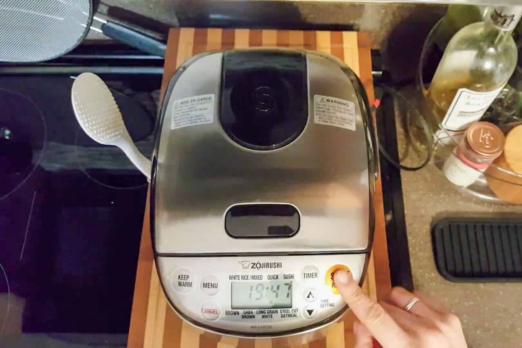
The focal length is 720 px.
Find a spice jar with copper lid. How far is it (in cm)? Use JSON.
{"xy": [474, 153], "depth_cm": 85.6}
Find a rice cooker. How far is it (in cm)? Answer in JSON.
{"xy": [261, 190], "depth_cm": 72.8}
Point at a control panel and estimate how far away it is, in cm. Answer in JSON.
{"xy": [256, 291], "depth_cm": 73.0}
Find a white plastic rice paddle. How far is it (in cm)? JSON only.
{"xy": [103, 118], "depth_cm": 79.8}
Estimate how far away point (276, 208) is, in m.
0.725
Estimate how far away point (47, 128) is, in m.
1.034
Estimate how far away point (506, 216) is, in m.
0.930
